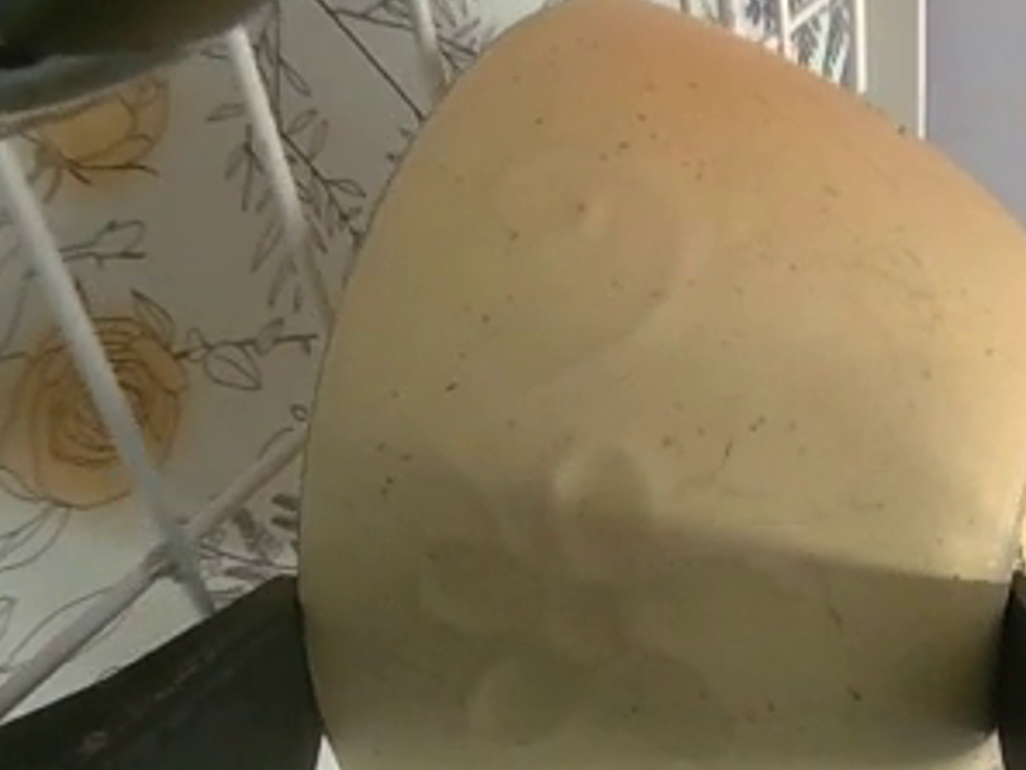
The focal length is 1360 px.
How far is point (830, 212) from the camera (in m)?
0.129
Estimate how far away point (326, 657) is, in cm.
13.1
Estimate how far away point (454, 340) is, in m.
0.123
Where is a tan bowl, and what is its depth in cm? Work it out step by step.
Position in the image: (706, 416)
Edge pixels: (331, 348), (1003, 603)
Apparent size = √((1003 − 331)² + (603 − 348)²) = 719 px
Real size ≈ 6.7 cm
Distance = focal length × real size / apparent size = 1360 × 6.7 / 719 = 12.7 cm
